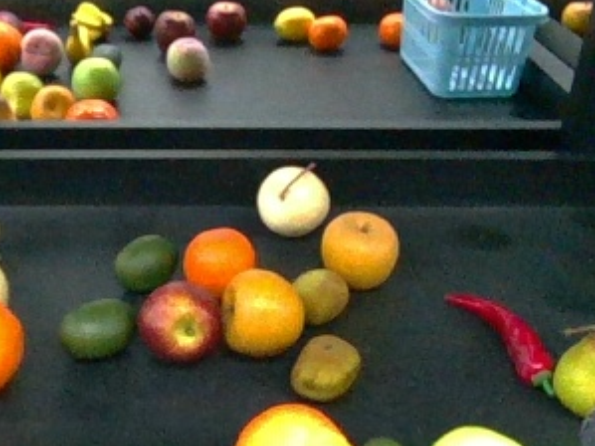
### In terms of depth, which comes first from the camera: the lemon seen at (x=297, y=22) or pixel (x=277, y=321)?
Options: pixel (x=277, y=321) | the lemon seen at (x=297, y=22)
pixel (x=277, y=321)

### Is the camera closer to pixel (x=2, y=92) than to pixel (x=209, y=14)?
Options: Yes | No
Yes

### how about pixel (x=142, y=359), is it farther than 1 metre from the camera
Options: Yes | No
No

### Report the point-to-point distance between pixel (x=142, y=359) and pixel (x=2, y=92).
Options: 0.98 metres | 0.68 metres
0.68 metres

